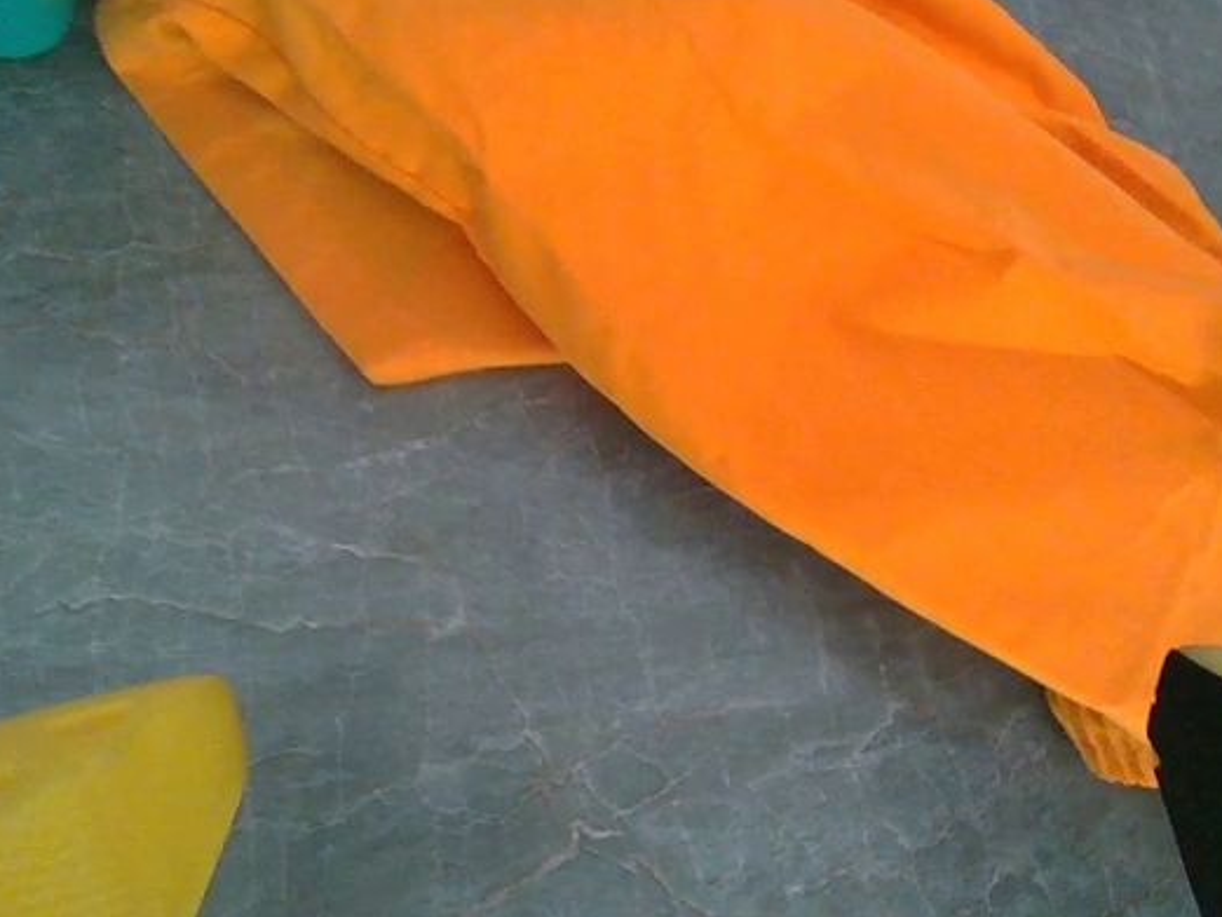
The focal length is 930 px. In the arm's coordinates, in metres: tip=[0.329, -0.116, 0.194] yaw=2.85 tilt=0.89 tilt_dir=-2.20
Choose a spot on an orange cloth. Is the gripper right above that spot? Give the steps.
Orange cloth: pixel (632, 87)
Spot straight below the gripper: (454, 714)
Error right in the image: about 0.029 m
Error up in the image: about 0.170 m
Image right, in the arm's axes = (cos(yaw), sin(yaw)) = (cos(2.85), sin(2.85)) = (-0.958, 0.287)
Image up, in the arm's axes = (-sin(yaw), cos(yaw)) = (-0.287, -0.958)
Move = error right * image right + error up * image up = 0.029 * (-0.958, 0.287) + 0.170 * (-0.287, -0.958) = (-0.077, -0.155) m
Goal = tip + move = (0.329, -0.116) + (-0.077, -0.155) = (0.252, -0.271) m
Length of the move = sqrt((-0.077)^2 + (-0.155)^2) = 0.173 m
Lined up (within 0.02 m)? 0.173 >= 0.02, so no
